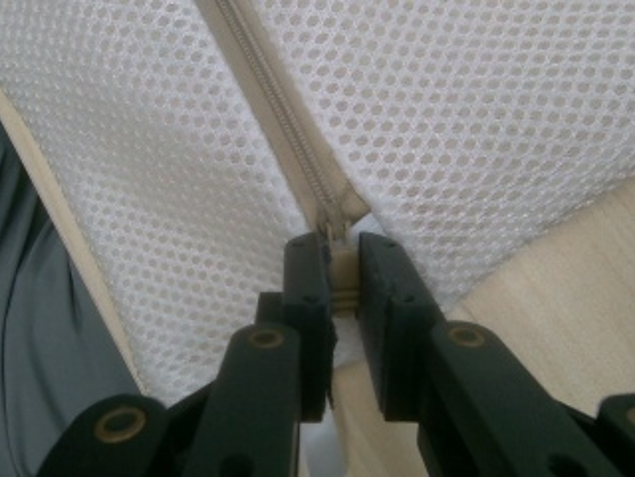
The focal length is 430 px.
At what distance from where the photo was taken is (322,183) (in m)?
0.110

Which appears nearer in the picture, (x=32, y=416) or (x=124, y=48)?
(x=124, y=48)

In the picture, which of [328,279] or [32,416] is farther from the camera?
[32,416]

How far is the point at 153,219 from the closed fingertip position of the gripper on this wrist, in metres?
0.052

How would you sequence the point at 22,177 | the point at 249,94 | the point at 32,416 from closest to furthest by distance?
1. the point at 249,94
2. the point at 32,416
3. the point at 22,177

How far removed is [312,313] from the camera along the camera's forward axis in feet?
0.246

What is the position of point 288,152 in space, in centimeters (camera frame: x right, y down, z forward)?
(-0.8, -2.2, 11.1)

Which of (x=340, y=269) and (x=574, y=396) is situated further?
(x=574, y=396)

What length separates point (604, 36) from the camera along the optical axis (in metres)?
0.124

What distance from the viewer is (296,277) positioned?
0.083 meters

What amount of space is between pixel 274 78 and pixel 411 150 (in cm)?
4.1

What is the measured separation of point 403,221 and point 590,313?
0.064m

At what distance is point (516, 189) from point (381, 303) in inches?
2.65

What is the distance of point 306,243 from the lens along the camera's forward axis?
9.6 cm

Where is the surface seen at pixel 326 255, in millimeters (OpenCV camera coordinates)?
(2, 4, 95)

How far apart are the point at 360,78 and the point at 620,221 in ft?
0.277

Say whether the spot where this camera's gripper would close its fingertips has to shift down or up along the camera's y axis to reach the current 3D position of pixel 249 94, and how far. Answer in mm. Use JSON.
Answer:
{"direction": "up", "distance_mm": 44}

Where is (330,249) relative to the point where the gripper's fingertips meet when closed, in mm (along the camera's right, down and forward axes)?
(-1, -4, -11)

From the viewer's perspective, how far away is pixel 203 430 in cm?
5.2

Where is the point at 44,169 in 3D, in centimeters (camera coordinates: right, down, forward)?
(-9.4, -2.4, 14.4)

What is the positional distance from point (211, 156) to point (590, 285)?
0.363 feet

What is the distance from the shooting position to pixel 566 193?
123mm

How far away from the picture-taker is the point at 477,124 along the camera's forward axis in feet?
0.381

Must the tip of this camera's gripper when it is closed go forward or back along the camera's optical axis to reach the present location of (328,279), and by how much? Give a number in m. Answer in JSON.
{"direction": "back", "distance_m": 0.024}

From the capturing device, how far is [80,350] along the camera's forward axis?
0.653 ft

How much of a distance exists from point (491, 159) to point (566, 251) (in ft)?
0.112

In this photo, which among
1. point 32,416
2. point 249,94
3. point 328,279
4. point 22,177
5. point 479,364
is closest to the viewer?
point 479,364
